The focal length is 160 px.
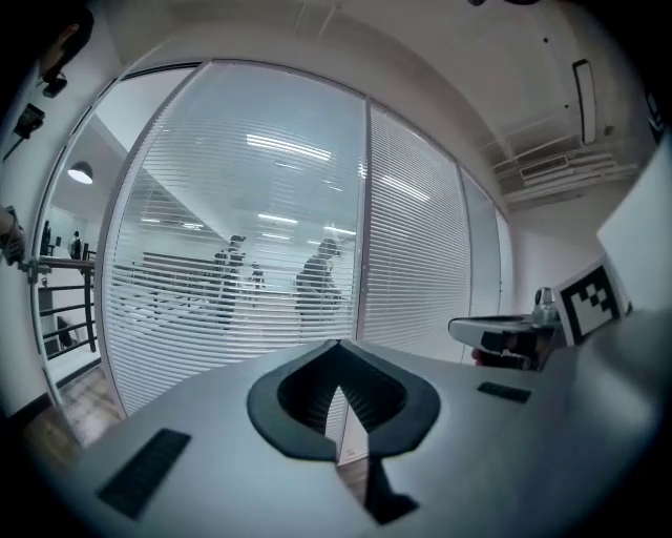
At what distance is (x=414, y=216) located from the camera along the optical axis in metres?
0.79

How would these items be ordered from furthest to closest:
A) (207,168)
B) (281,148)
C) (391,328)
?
(391,328) → (281,148) → (207,168)

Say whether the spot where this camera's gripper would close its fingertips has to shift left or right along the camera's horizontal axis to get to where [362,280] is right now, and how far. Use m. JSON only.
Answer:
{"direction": "right", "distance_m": 0.099}

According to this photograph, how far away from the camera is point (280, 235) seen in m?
0.54

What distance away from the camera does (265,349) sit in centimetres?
49.8

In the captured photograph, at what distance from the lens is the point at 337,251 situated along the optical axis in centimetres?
62.3

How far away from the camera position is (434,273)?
841 mm

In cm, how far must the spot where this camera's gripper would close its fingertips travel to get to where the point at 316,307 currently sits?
48.9

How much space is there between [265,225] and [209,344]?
1.512 ft

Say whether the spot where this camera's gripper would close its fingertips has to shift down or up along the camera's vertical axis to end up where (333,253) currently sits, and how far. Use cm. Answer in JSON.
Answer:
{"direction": "up", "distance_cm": 10.7}

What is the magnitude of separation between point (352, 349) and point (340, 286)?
0.53 metres

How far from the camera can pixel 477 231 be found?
1130mm

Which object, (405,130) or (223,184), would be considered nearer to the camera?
(223,184)

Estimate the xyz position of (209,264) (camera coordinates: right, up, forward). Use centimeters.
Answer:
(-42.2, 1.1, 44.3)

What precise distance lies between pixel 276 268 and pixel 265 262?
1.79 inches

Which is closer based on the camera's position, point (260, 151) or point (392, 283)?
point (260, 151)

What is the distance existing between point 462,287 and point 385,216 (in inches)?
32.75

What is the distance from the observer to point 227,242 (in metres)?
0.47

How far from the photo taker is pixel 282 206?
1.789 feet

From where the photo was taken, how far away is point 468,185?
1.15 meters

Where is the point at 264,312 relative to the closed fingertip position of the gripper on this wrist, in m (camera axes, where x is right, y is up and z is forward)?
(-0.259, -0.103, 0.398)

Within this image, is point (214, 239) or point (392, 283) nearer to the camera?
point (214, 239)

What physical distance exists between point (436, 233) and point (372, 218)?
0.48 metres

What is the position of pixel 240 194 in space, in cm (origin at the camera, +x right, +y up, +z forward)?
(-34.0, 25.8, 48.4)

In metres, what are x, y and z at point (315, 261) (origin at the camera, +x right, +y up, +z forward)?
(-0.080, 0.024, 0.589)

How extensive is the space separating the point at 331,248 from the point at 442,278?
29.06 inches

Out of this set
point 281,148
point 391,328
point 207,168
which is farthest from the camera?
point 391,328
